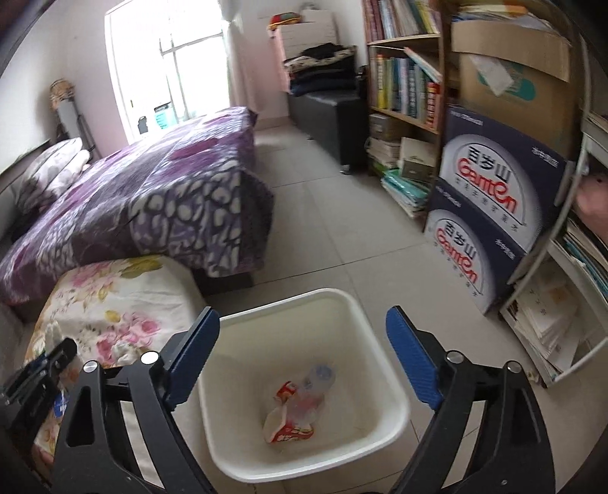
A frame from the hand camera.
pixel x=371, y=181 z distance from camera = 1085mm
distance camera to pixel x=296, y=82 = 1358mm
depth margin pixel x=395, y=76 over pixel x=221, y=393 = 425mm
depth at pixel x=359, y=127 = 960mm
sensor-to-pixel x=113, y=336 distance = 282mm
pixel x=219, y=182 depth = 468mm
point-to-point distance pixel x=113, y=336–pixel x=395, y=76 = 1149mm
